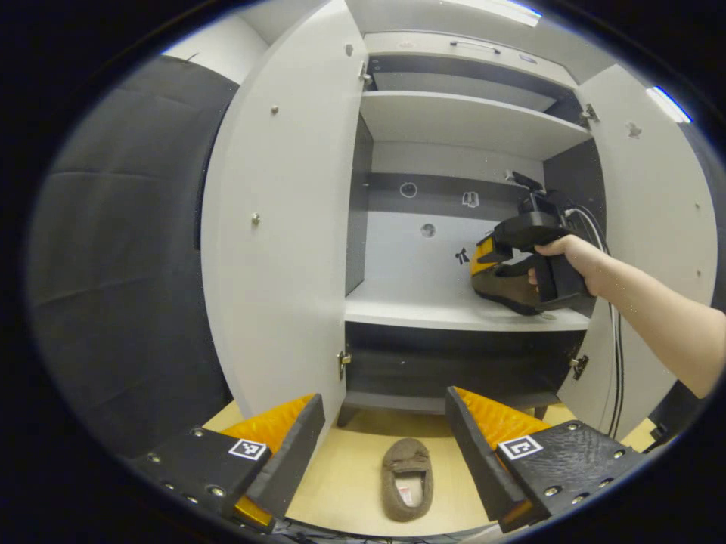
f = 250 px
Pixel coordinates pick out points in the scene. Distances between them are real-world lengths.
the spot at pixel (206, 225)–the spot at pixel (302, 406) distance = 13 centimeters.
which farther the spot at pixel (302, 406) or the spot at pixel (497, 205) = The spot at pixel (497, 205).
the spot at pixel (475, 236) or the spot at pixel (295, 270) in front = The spot at pixel (295, 270).
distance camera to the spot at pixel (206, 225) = 11 centimeters.
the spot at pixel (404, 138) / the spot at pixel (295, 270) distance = 54 centimeters.
